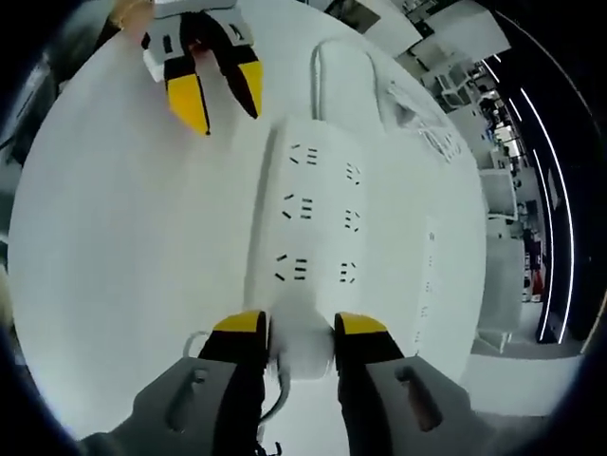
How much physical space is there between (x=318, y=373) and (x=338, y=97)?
0.292m

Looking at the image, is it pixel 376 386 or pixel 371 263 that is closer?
pixel 376 386

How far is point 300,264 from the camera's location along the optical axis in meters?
0.149

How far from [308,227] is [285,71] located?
0.648 ft

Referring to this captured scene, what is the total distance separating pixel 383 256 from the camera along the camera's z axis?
23.0 centimetres

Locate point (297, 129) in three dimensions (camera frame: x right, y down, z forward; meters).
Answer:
(-0.005, -0.088, 0.166)

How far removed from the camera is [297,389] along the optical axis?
16.0 cm

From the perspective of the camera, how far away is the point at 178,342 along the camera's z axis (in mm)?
119

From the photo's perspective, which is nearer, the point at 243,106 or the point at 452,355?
the point at 243,106

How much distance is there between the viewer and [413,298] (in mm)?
259

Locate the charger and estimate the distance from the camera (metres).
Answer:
(302, 339), 0.097 metres

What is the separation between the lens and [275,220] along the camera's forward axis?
0.150m

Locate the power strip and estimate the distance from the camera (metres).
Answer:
(308,228), 0.155 metres

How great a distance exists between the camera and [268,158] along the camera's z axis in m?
0.174

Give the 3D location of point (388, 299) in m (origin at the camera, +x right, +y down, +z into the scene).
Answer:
(0.110, 0.092, 0.230)

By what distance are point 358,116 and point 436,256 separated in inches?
10.76

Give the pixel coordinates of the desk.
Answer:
(123, 248)

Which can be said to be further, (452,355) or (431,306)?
(452,355)

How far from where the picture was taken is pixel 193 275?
0.440 ft

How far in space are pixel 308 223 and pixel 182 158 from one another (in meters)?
0.118
